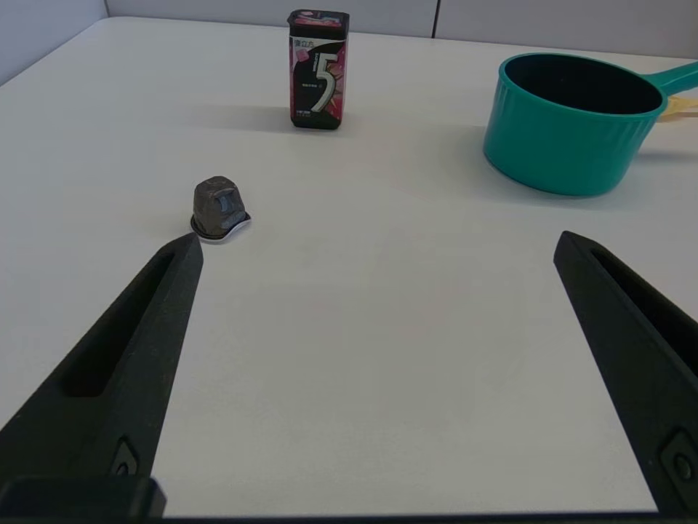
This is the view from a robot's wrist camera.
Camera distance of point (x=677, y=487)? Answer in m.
around 0.076 m
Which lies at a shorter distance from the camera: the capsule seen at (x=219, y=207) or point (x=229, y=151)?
the capsule seen at (x=219, y=207)
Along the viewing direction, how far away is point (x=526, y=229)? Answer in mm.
around 306 mm
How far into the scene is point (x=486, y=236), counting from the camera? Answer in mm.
around 298 mm
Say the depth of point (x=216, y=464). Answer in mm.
around 179 mm
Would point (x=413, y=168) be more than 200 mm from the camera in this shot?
yes
